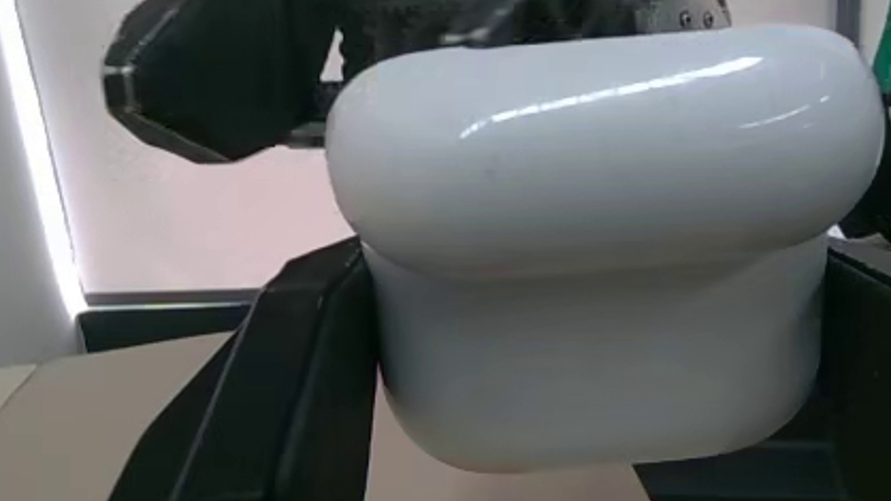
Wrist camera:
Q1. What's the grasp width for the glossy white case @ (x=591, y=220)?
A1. 4.6 cm

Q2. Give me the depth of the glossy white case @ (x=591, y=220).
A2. 7.6 cm

